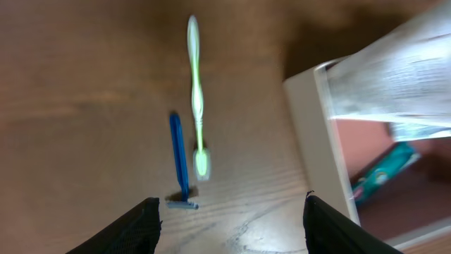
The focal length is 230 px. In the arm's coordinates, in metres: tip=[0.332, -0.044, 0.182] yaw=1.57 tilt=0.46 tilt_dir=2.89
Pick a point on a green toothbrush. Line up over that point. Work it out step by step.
Green toothbrush: pixel (201, 156)
Spot straight below the gripper: (207, 152)
Offset right in the image: about -0.008 m
Offset up in the image: about -0.005 m
Image right, in the arm's axes = (cos(yaw), sin(yaw)) = (cos(1.57), sin(1.57)) = (0.001, 1.000)
Image up, in the arm's axes = (-sin(yaw), cos(yaw)) = (-1.000, 0.001)
Move = offset right * image right + offset up * image up = -0.008 * (0.001, 1.000) + (-0.005) * (-1.000, 0.001) = (0.005, -0.008) m
Goal = tip + move = (0.332, -0.044) + (0.005, -0.008) = (0.337, -0.052) m
Length of the move = sqrt(0.005^2 + (-0.008)^2) = 0.009 m
Lined up already (within 0.02 m)? 0.009 < 0.02, so yes
